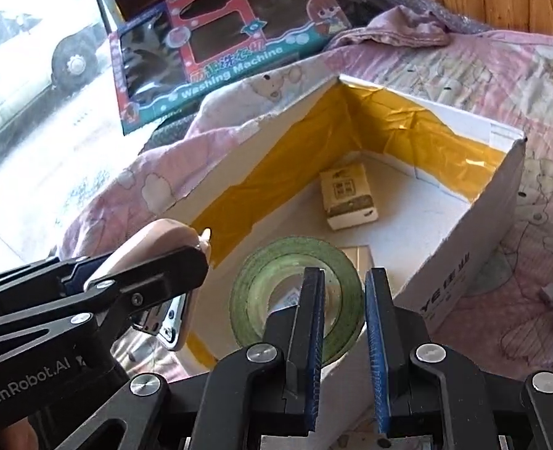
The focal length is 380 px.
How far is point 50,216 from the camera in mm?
654

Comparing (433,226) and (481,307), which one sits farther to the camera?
(433,226)

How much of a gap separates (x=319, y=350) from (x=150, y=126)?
64.2 cm

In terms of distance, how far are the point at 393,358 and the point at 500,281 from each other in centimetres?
29.3

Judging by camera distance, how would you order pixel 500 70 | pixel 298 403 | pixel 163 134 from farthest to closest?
pixel 163 134, pixel 500 70, pixel 298 403

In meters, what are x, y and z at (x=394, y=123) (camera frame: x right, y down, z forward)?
(0.124, -0.107, 0.380)

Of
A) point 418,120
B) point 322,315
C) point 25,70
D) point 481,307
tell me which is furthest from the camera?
point 25,70

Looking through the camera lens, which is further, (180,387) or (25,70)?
(25,70)

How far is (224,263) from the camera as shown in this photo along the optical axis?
423 millimetres

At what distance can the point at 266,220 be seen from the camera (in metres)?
0.43

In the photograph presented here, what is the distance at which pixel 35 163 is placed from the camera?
3.26m

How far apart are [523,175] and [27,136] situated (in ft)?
15.62

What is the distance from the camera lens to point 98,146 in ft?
2.29

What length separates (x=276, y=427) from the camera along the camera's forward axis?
73 mm

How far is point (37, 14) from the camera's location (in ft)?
11.10

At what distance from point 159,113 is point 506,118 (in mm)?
578

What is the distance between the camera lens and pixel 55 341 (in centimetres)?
9.1

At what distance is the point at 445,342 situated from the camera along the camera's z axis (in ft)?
0.97

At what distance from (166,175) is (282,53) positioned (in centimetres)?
30.3

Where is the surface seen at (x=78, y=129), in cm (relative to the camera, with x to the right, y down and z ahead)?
(-201.3, -86.7, 335.1)

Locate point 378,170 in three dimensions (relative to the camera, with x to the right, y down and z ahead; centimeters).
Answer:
(12.4, -6.6, 44.8)

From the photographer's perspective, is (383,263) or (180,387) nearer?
(180,387)

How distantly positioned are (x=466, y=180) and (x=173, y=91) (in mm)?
543
